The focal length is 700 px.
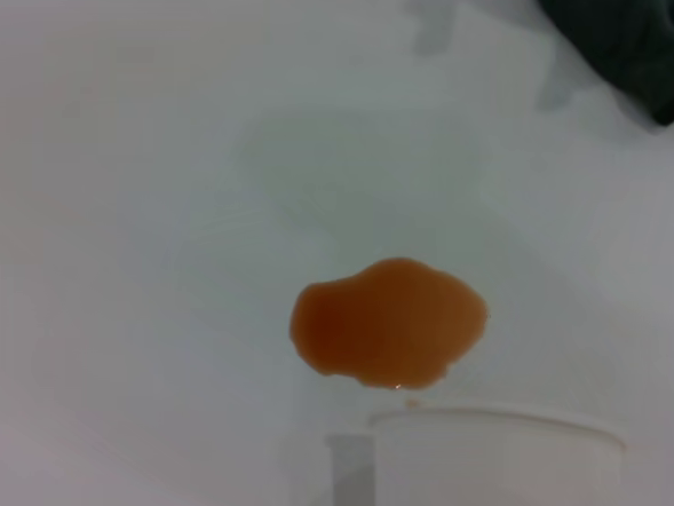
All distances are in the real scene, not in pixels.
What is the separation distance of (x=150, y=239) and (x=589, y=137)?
0.199 m

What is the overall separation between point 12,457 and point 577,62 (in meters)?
0.298

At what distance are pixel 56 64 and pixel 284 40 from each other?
10.6 cm

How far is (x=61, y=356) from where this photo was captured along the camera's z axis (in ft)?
0.824

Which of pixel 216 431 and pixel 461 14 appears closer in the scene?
pixel 216 431

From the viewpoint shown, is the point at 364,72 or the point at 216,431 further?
the point at 364,72

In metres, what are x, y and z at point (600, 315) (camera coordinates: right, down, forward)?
(0.102, 0.024, 0.273)

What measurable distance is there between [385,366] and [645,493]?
0.317 ft

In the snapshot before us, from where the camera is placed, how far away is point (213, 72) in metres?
0.327

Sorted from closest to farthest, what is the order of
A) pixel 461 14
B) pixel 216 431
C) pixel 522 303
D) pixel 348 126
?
pixel 216 431 → pixel 522 303 → pixel 348 126 → pixel 461 14

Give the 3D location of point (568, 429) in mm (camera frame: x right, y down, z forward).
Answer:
(81, 62, 249)

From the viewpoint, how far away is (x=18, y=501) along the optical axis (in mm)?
225

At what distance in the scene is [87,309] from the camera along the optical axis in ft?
0.857

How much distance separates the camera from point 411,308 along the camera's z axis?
0.882 feet

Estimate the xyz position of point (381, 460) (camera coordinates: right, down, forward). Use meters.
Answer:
(0.015, 0.071, 0.240)

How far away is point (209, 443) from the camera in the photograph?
23.8 cm

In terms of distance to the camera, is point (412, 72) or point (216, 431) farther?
point (412, 72)

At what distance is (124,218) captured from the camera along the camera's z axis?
28.3 cm

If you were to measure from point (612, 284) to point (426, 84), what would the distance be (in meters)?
0.125

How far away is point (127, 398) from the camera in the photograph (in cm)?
24.5

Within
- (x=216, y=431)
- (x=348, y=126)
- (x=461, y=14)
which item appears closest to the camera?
(x=216, y=431)

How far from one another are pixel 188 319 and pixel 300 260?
4.9 cm

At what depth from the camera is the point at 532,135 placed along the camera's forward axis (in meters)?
0.318
